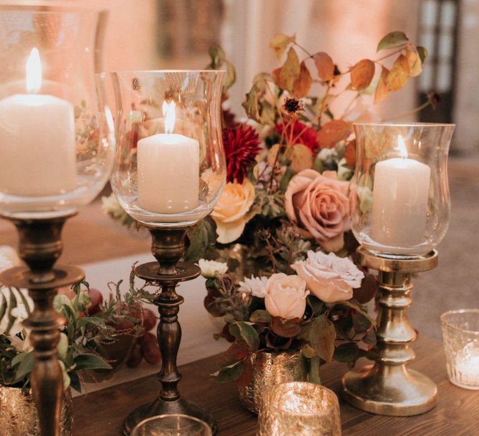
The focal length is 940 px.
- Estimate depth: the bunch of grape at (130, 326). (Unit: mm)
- 1180 millimetres
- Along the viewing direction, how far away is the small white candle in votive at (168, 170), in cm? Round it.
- 100 centimetres
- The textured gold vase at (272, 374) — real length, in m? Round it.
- 0.09 metres
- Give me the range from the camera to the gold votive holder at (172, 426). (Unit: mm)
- 952 millimetres
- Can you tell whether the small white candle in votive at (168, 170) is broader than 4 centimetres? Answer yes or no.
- yes
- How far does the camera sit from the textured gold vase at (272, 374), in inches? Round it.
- 43 inches
